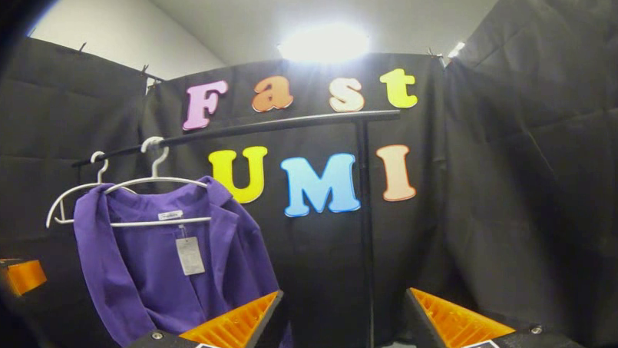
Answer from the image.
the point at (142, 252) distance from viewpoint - 424mm
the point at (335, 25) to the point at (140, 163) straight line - 2825mm
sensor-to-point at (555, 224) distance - 414mm
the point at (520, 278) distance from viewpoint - 488mm
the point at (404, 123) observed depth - 1223mm
